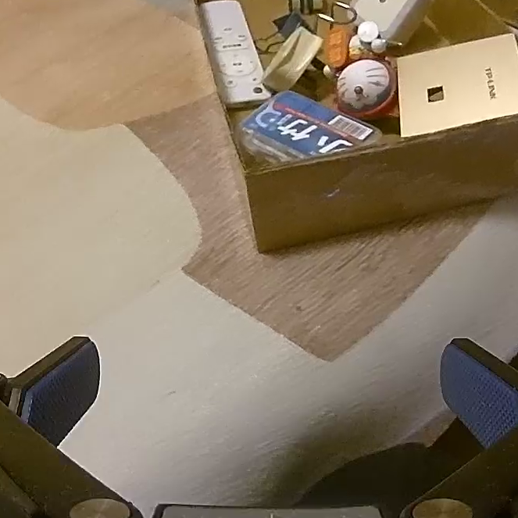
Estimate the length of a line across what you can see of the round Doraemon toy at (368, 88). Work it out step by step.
True size ≈ 4.0 cm
Edges: (337, 88), (395, 88)
Size in the image = 395 - 337 = 58 px
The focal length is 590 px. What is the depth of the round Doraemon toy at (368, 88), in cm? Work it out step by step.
Depth = focal length × true size / size in the image = 590 × 4.0 / 58 = 40.7 cm
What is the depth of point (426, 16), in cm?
51.2
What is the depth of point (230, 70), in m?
0.452
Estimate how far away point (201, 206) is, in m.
0.376
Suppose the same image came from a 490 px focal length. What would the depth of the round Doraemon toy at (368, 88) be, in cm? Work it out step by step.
Depth = focal length × true size / size in the image = 490 × 4.0 / 58 = 33.8 cm
